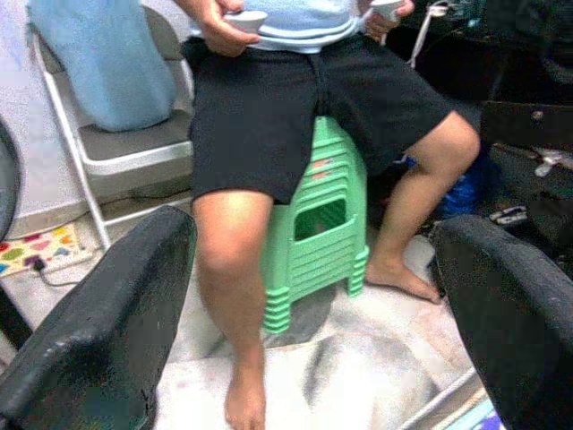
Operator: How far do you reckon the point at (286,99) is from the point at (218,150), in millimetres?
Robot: Roughly 155 millimetres.
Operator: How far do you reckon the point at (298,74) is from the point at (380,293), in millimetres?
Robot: Roughly 685 millimetres.
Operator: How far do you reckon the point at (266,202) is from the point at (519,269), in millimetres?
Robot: Roughly 523 millimetres.
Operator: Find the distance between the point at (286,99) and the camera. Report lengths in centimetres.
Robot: Roughly 64.0 centimetres.
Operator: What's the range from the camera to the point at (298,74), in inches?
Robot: Roughly 26.1 inches.
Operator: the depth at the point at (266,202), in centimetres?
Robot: Roughly 58.6 centimetres.
